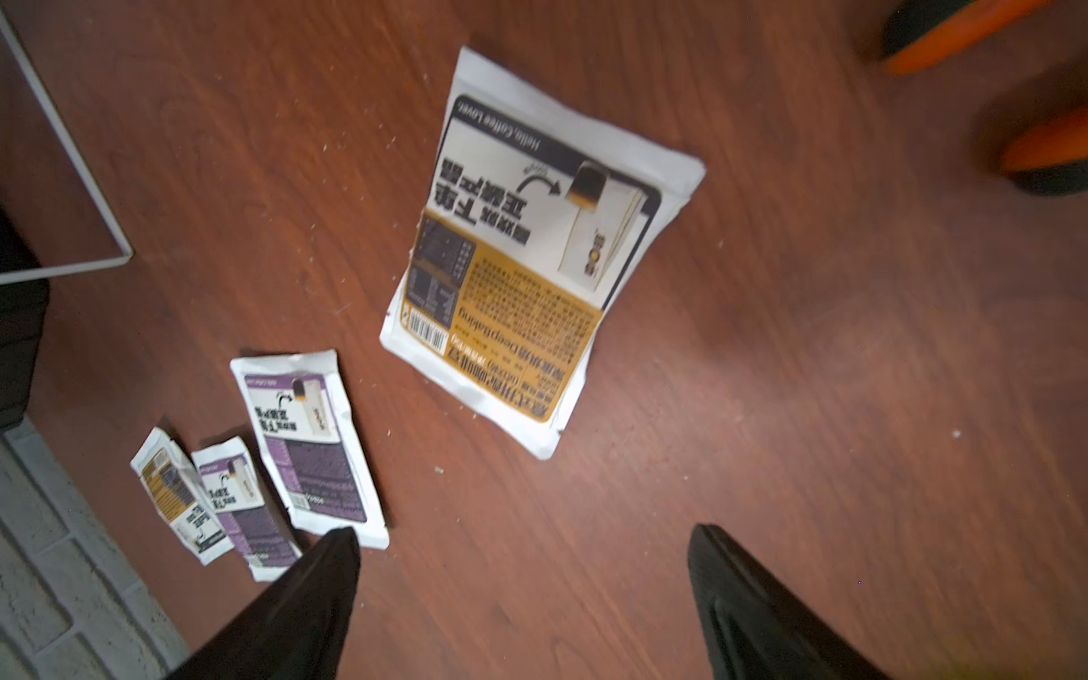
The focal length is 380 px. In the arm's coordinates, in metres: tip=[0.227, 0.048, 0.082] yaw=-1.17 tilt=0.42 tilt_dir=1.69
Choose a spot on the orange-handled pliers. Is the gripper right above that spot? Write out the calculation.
Orange-handled pliers: at (953, 35)
Spot straight below the gripper: (599, 403)
Gap right in the picture: about 0.070 m
Gap up in the picture: about 0.107 m
Picture right, in the arm's axes = (cos(yaw), sin(yaw)) = (cos(-1.17), sin(-1.17)) = (0.390, -0.921)
Picture up, in the arm's axes = (-sin(yaw), cos(yaw)) = (0.921, 0.390)
Move = gap right * picture right + gap up * picture up = 0.070 * (0.390, -0.921) + 0.107 * (0.921, 0.390) = (0.126, -0.023) m
Goal = tip + move = (0.227, 0.048) + (0.126, -0.023) = (0.353, 0.025) m
Distance to move = sqrt(0.126^2 + (-0.023)^2) = 0.128 m
Lined up (within 0.02 m)? 0.128 >= 0.02, so no
